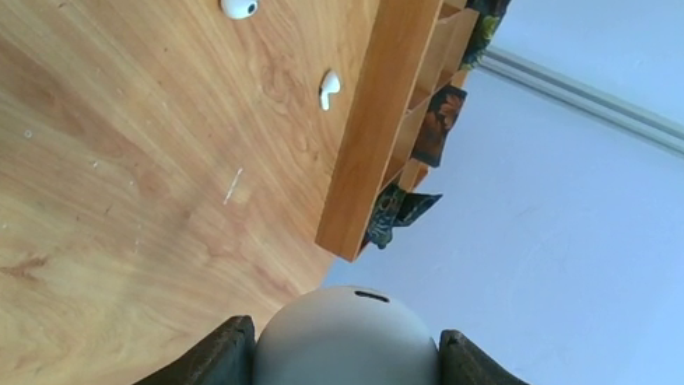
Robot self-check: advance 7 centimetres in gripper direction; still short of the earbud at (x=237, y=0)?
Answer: Yes
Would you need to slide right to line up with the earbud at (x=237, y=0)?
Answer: No
